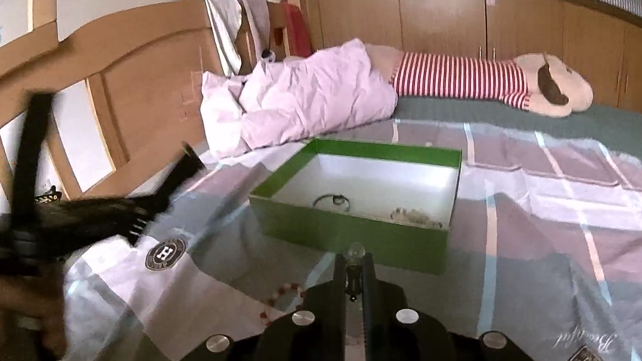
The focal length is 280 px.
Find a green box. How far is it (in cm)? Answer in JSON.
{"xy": [378, 176], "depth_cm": 51.7}
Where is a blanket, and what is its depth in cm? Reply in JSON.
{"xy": [554, 259], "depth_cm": 29.1}
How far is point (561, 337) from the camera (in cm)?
21.2
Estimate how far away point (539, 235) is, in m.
0.33
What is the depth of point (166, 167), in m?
0.63
